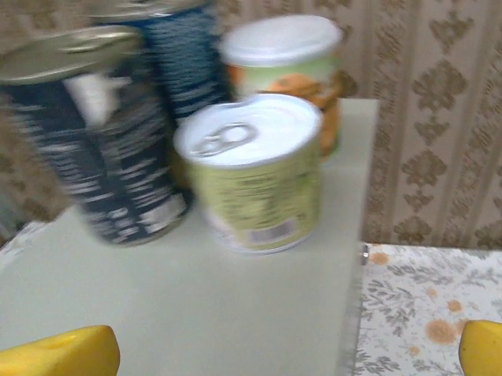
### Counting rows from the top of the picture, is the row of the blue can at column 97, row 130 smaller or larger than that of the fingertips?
The row number is smaller for the blue can at column 97, row 130.

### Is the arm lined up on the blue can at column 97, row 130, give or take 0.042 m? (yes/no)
No

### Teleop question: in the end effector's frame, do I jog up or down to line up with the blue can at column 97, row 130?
In the end effector's frame, pointing straight at the blue can at column 97, row 130 requires the gripper to move up.

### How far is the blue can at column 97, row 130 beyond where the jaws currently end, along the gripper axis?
The remaining forward travel before the fingers are even with the blue can at column 97, row 130 is 0.095 m.

